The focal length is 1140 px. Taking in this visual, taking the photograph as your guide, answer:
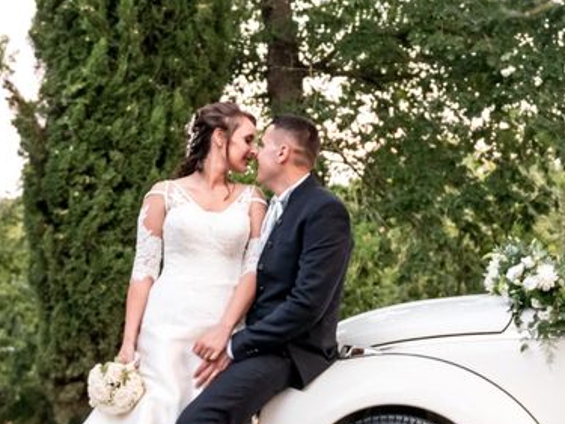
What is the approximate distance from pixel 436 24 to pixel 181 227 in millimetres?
4830

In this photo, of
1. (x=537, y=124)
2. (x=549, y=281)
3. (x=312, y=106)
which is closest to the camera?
(x=549, y=281)

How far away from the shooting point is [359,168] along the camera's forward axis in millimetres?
11306

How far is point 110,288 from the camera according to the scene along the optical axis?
9.53 m

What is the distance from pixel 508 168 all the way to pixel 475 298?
14.1 ft

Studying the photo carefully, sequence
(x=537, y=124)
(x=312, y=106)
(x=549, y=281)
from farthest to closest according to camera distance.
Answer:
(x=312, y=106)
(x=537, y=124)
(x=549, y=281)

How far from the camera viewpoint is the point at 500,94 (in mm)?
9457

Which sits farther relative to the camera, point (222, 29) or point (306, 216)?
point (222, 29)

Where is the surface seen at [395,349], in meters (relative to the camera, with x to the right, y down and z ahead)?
(0.52, 0.63, 5.21)

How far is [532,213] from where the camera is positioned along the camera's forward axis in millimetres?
10618

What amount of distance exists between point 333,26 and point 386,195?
165 cm

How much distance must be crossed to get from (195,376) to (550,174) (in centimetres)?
608

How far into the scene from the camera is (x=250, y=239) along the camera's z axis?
5608mm

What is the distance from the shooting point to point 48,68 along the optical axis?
9.85 metres

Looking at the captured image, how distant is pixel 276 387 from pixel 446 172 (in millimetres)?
5356

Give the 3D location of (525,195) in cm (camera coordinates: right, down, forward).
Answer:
(229, -15, 1059)

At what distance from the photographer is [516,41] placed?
931cm

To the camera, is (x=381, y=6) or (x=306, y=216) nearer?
(x=306, y=216)

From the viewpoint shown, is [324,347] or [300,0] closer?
[324,347]

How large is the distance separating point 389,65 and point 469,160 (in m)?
1.19

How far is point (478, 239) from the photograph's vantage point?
10.3 metres

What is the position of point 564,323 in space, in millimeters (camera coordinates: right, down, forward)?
(1257, 502, 5000)

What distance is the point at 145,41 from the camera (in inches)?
384
